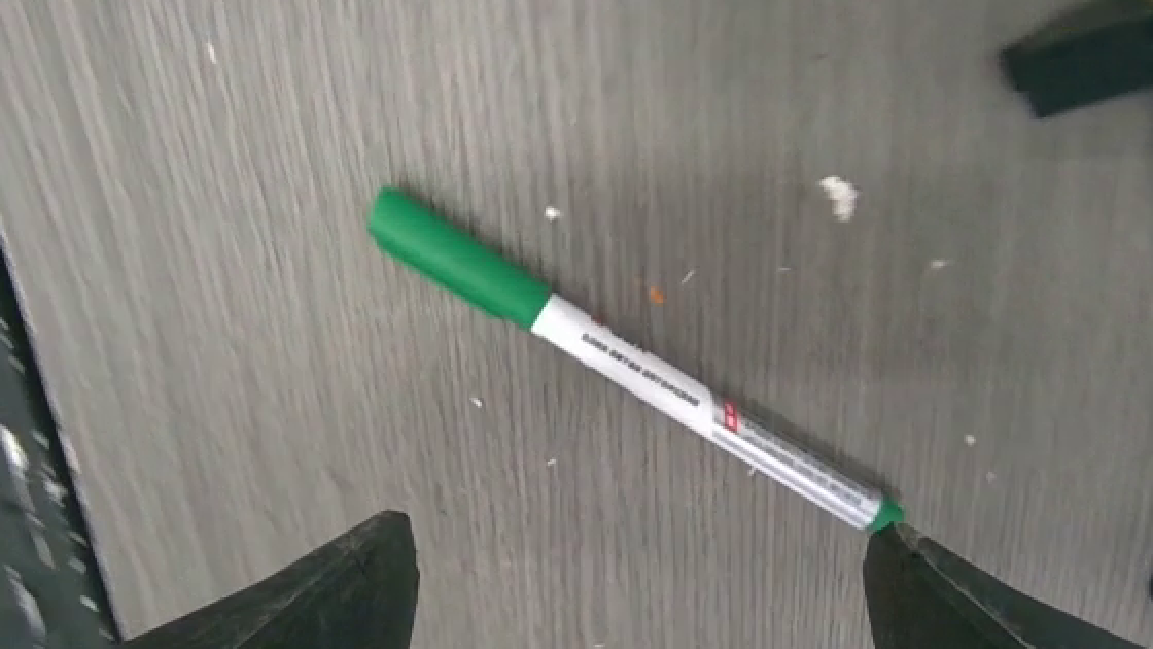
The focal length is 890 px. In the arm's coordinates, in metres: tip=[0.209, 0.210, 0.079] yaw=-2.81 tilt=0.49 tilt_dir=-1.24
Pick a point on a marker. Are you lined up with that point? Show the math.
Marker: at (421, 242)
Spot straight below the gripper: (641, 405)
Gap right in the picture ~ -0.048 m
Gap up in the picture ~ 0.039 m
Picture right, in the arm's axes = (cos(yaw), sin(yaw)) = (cos(-2.81), sin(-2.81)) = (-0.946, -0.326)
Picture up, in the arm's axes = (-sin(yaw), cos(yaw)) = (0.326, -0.946)
Move = gap right * picture right + gap up * picture up = -0.048 * (-0.946, -0.326) + 0.039 * (0.326, -0.946) = (0.058, -0.021) m
Goal = tip + move = (0.209, 0.210) + (0.058, -0.021) = (0.267, 0.189) m
Length of the move = sqrt(0.058**2 + (-0.021)**2) = 0.062 m
Lined up (within 0.02 m)? 0.062 >= 0.02, so no
